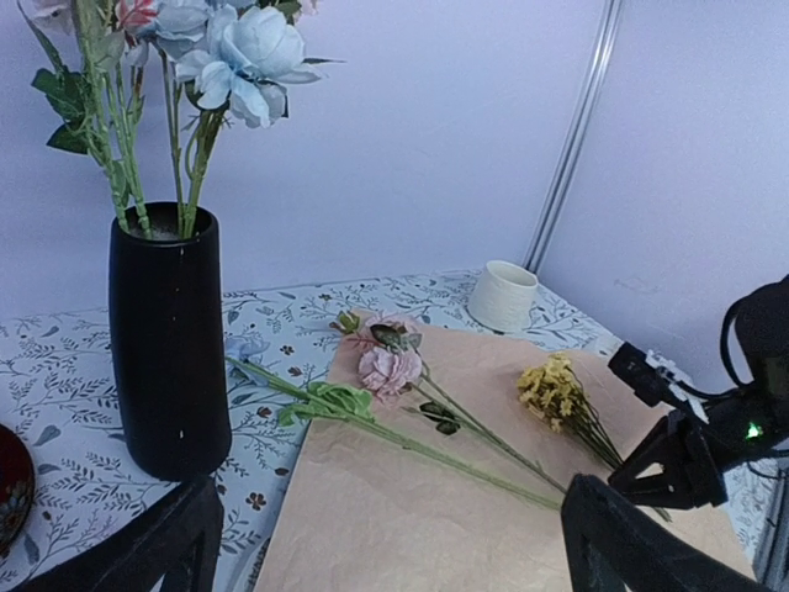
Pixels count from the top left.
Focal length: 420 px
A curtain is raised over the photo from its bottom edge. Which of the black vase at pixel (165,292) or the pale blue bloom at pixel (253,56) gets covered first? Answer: the black vase
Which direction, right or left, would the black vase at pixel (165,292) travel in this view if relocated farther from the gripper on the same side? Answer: left
